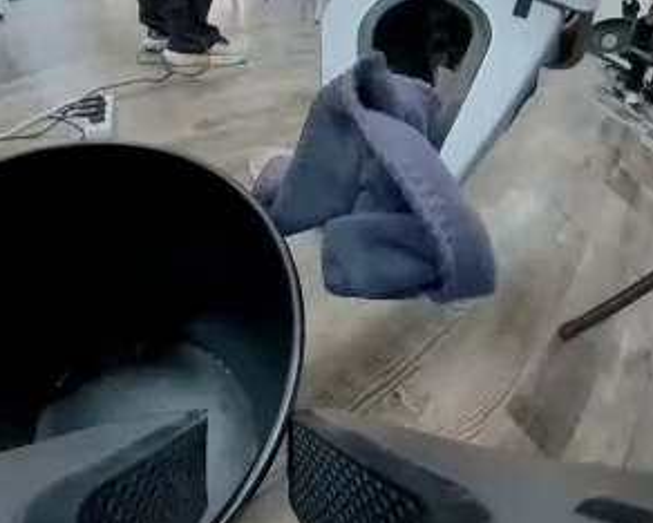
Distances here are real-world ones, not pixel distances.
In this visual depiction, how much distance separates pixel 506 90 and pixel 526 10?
3.8 cm

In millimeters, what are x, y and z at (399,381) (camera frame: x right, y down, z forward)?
(86, 137, 388)

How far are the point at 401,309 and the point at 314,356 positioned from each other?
13.9cm

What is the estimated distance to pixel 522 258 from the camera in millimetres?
581

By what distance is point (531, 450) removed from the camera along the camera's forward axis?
14.31 inches

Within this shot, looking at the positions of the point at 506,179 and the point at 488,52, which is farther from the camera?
the point at 506,179

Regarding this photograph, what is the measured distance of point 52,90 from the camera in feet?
2.364

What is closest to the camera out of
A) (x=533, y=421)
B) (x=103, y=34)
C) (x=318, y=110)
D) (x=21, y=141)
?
(x=318, y=110)

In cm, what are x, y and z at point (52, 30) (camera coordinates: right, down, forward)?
(-142.8, -129.6, 121.3)

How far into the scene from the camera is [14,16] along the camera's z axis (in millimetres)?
1569

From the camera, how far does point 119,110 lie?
0.683 meters

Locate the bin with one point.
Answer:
(45, 322)

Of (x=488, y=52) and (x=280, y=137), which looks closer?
(x=488, y=52)

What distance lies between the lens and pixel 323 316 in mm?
424

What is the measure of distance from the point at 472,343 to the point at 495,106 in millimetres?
388

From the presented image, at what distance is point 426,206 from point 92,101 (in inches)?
35.15

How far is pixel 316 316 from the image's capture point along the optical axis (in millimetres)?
422

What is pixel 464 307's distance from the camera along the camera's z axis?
0.481 m
